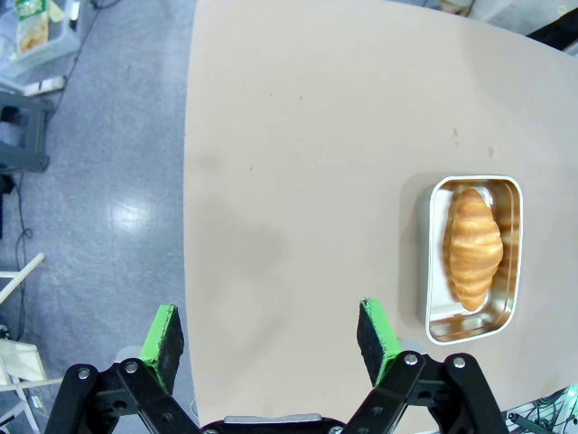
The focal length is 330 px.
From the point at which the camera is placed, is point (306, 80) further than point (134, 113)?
No

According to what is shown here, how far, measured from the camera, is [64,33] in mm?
1029

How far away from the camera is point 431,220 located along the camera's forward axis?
0.333 metres

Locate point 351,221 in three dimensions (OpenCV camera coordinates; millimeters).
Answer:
(78, -2, 362)

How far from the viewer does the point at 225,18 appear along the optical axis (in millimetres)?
336

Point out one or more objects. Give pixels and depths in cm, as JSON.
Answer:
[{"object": "lidless container", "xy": [424, 272], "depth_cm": 35.9}]

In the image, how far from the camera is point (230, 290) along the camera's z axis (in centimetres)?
37.0

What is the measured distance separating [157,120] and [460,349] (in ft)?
3.990

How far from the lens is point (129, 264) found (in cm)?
123.5

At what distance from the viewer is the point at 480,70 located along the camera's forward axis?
340 millimetres

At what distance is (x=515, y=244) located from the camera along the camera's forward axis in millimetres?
320

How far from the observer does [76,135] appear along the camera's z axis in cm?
117.4

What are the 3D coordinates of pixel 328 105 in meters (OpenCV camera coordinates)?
(0.052, -0.132, 0.347)

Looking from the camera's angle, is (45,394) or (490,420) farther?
(45,394)

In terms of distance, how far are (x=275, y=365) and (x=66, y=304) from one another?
134.3cm

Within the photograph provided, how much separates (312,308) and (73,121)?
133.8cm

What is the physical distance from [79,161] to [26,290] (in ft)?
2.385

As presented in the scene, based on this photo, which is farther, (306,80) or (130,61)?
(130,61)
